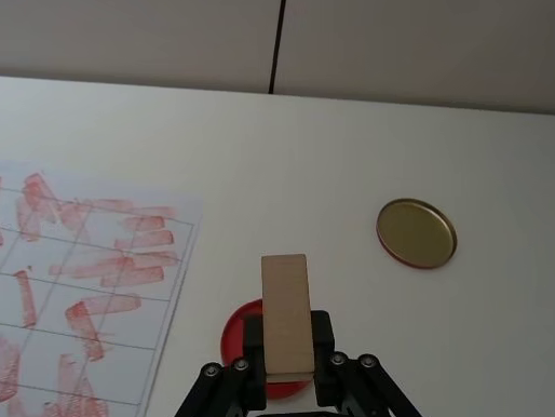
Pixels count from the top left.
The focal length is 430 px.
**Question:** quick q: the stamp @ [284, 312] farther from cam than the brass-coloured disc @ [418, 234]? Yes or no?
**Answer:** No

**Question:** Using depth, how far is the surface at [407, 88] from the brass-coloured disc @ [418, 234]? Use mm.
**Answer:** Roughly 174 mm

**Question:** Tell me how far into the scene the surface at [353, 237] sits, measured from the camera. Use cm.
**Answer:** Roughly 33.6 cm

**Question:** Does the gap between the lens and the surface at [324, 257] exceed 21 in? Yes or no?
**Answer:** No

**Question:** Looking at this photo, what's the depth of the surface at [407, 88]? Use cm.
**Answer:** Roughly 43.7 cm

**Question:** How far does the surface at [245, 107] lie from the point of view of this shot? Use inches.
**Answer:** Roughly 16.0 in

